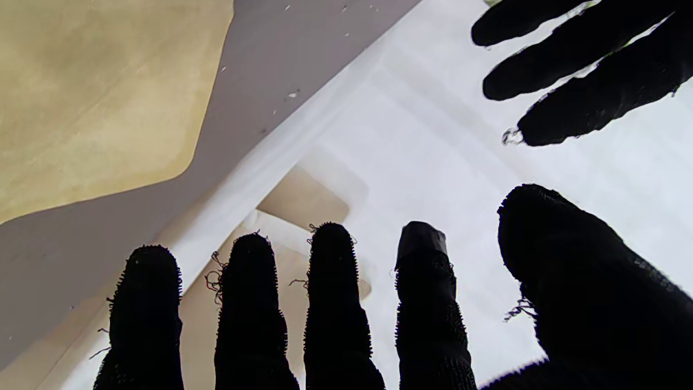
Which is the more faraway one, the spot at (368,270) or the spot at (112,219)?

The spot at (368,270)

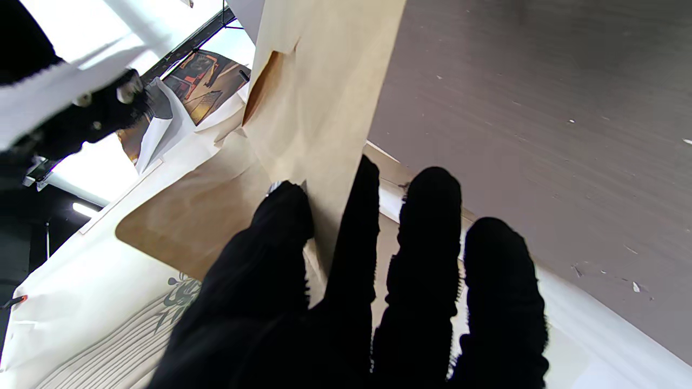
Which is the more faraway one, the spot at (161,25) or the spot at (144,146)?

The spot at (161,25)

